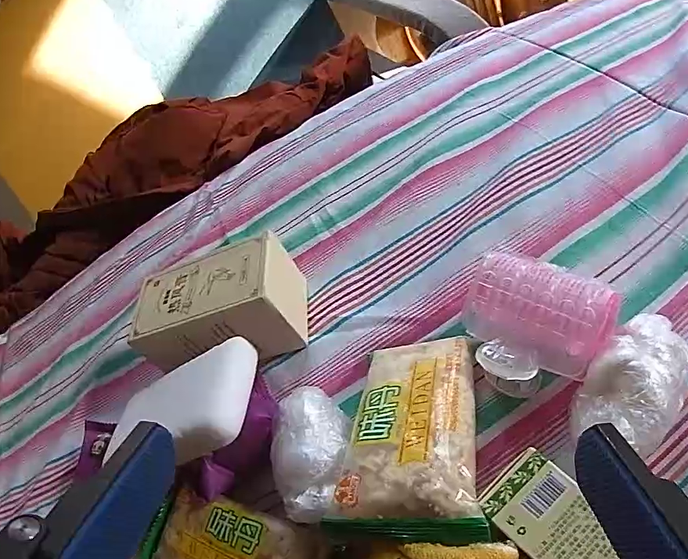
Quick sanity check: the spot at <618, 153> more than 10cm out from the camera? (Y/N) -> Y
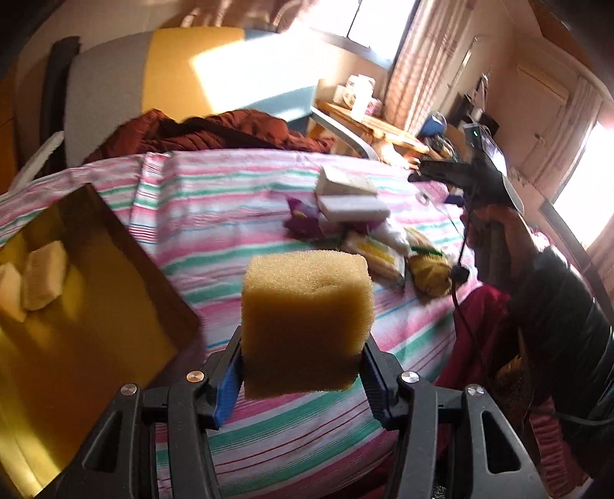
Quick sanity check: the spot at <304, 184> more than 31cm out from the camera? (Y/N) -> Y
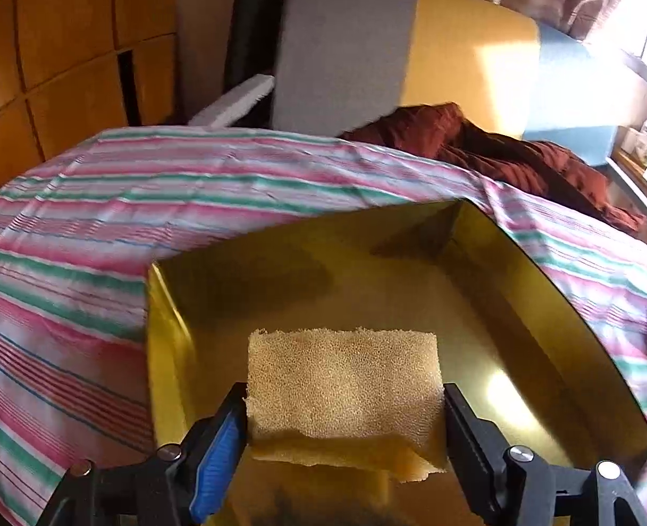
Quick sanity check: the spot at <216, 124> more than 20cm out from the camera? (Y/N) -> Y
